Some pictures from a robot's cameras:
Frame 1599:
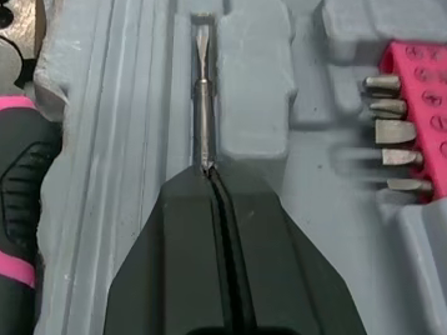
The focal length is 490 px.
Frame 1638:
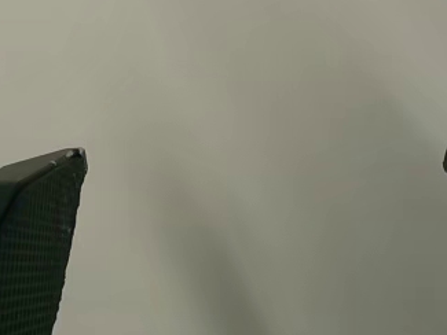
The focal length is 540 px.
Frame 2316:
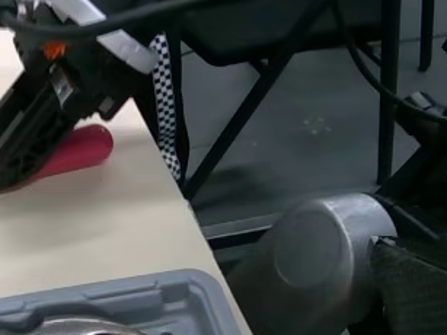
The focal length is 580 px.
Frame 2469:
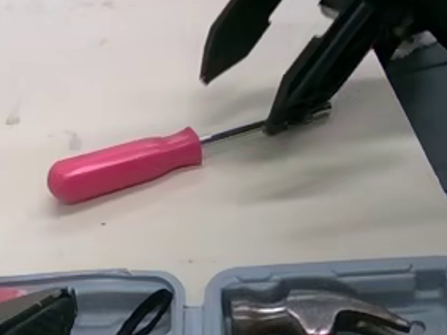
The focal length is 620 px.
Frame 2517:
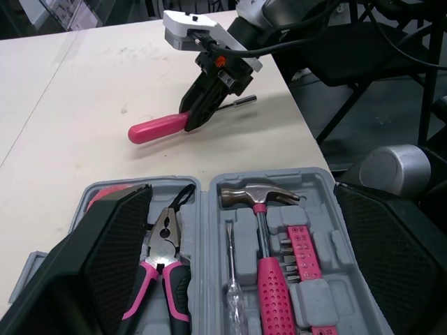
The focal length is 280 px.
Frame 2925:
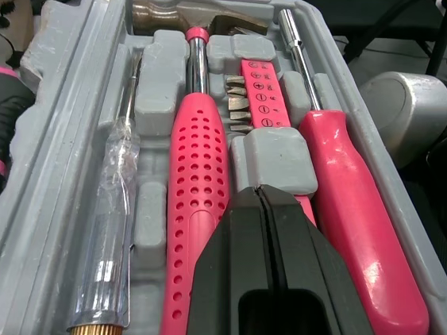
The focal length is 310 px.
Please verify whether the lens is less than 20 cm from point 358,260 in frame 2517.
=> yep
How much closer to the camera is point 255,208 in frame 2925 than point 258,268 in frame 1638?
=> 10 cm
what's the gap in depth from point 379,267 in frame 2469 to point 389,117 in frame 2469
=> about 10 cm
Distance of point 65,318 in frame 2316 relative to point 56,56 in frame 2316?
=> about 13 cm
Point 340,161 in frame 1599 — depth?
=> about 13 cm
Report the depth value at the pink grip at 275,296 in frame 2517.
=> about 19 cm
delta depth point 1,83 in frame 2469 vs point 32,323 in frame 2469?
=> about 36 cm
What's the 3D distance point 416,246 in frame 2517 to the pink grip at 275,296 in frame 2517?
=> about 15 cm
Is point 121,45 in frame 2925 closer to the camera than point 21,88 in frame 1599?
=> nope
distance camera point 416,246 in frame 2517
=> about 6 cm
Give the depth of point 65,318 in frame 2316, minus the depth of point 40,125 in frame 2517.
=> -16 cm
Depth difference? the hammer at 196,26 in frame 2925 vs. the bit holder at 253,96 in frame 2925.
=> about 4 cm
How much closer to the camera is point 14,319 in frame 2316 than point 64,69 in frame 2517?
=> 28 cm
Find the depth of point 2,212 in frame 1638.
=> about 7 cm
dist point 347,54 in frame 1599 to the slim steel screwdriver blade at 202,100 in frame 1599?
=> about 4 cm
